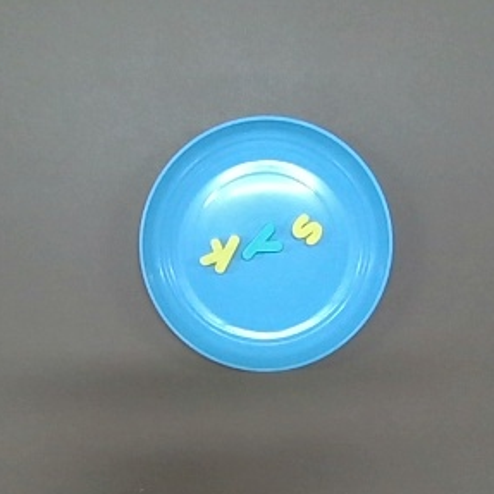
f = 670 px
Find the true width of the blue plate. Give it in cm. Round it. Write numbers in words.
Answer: Twenty centimetres.
